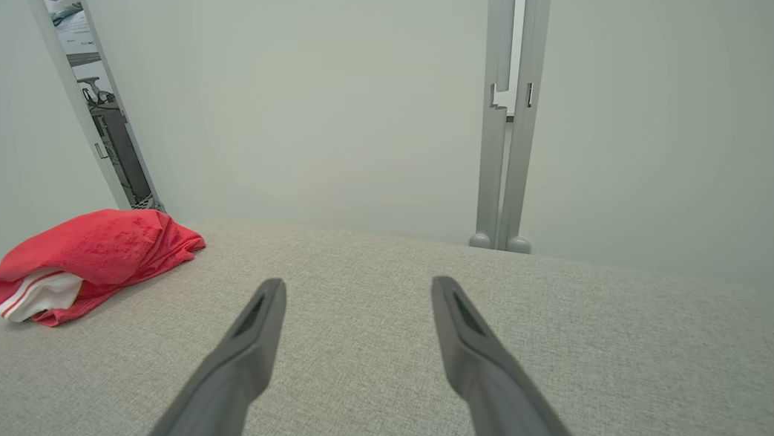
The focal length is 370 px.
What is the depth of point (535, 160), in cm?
59.8
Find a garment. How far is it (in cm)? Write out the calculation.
Location: (86, 261)
Opposite edges: (69, 220), (108, 299)
Apparent size = sqrt((108 - 69)^2 + (299 - 220)^2) = 88 px
Real size: about 9.3 cm
Depth = focal length * real size / apparent size = 370 * 9.3 / 88 = 39.1 cm
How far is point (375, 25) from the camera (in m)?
0.611
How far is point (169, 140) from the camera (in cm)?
99.4
